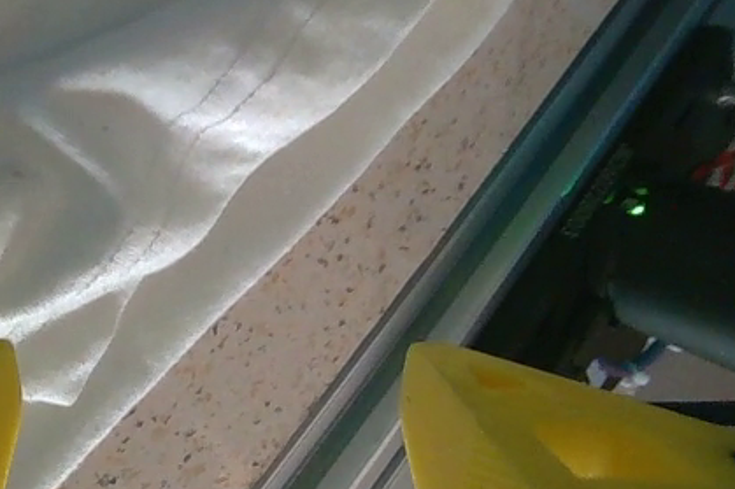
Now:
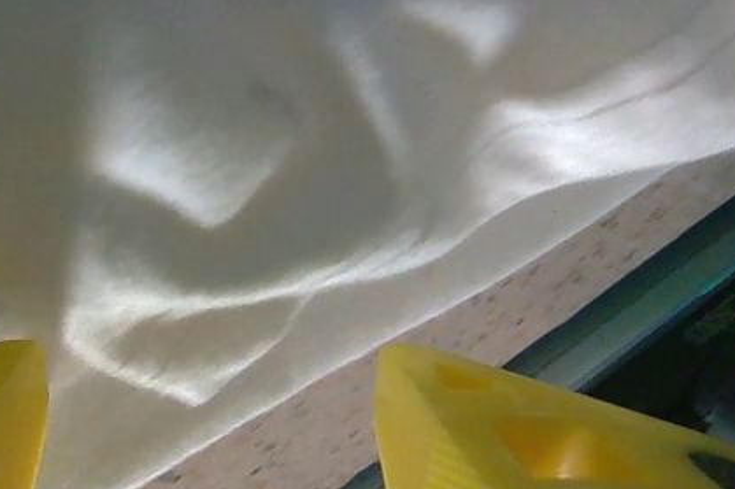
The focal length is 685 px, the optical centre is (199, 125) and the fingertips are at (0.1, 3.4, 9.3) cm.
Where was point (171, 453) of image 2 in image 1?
[69, 453]
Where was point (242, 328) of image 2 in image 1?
[74, 334]
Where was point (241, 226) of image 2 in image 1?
[12, 261]
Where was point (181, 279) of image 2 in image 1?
out of view
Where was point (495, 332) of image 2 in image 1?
[362, 283]
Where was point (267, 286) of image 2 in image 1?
[47, 299]
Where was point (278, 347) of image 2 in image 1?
[117, 342]
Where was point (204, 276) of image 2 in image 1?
out of view
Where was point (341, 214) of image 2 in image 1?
[83, 232]
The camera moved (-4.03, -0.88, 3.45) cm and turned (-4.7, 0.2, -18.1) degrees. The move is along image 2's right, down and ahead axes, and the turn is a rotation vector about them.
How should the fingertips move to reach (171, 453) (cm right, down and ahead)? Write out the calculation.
Match in image 1: (69, 453)
Lens distortion: small
Without the rotation = (69, 453) rotated by (4.7, -0.2, 18.1) degrees = (-13, 333)
Disparity in x = -13 - 171 = -184 px
Pixels from centre = -13 - 199 = -212 px
Depth = (focal length · move right - pixels from centre · move ahead) / disparity = (685 · (-4.03) - (-212) · 3.45) / (-184) = (-2760.55 - (-731.4)) / (-184) = -2029.15 / (-184) = 11.0 cm
Right of the camera = (x - centre x) · depth / focal length = (171 - 199) · 11.0 / 685 = -0.4 cm
Down from the camera = (y - centre y) · depth / focal length = (453 - 125) · 11.0 / 685 = 5.3 cm
From the fingertips = (right, down, depth) - fingertips = (-0.4, 5.3, 11.0) - (0.1, 3.4, 9.3) = (-0.5, 1.9, 1.7) cm
Between the fingers? no
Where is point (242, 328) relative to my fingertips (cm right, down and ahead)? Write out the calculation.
Match in image 1: (74, 334)
Lens distortion: small
Without the rotation = (74, 334) rotated by (4.7, -0.2, 18.1) degrees = (25, 227)
Disparity in x = 25 - 242 = -217 px
Pixels from centre = 25 - 199 = -174 px
Depth = (focal length · move right - pixels from centre · move ahead) / disparity = (685 · (-4.03) - (-174) · 3.45) / (-217) = (-2760.55 - (-600.3)) / (-217) = -2160.25 / (-217) = 10.0 cm
Right of the camera = (x - centre x) · depth / focal length = (242 - 199) · 10.0 / 685 = 0.6 cm
Down from the camera = (y - centre y) · depth / focal length = (328 - 125) · 10.0 / 685 = 3.0 cm
From the fingertips = (right, down, depth) - fingertips = (0.6, 3.0, 10.0) - (0.1, 3.4, 9.3) = (0.5, -0.4, 0.7) cm
Between the fingers? maybe
